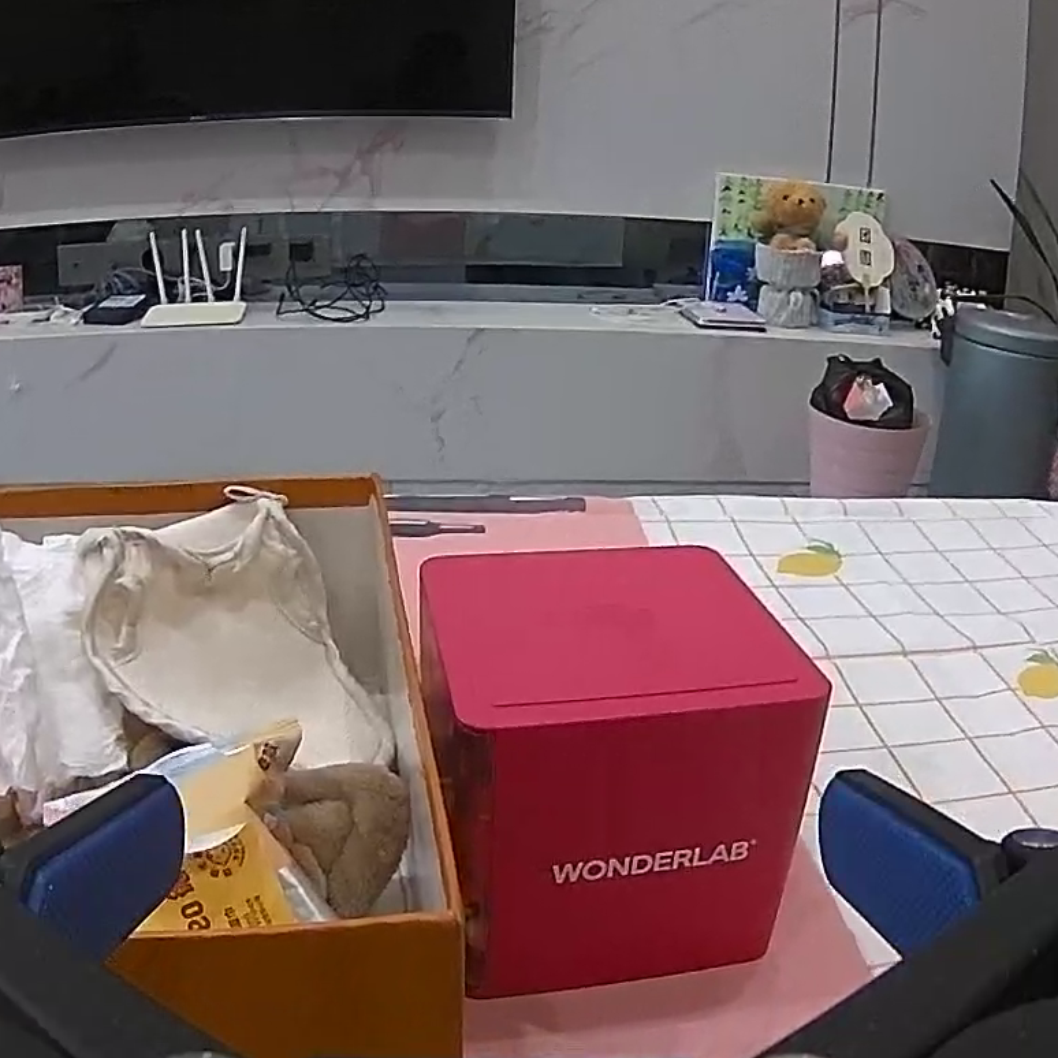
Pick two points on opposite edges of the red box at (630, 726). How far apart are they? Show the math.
Actual size ~ 15.4 cm
Endpoints: (610, 551), (659, 975)
Size in pixels = sqrt((659 - 610)**2 + (975 - 551)**2) = 427 px
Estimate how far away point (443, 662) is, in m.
0.31
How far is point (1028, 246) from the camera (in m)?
2.06
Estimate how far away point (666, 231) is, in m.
2.01
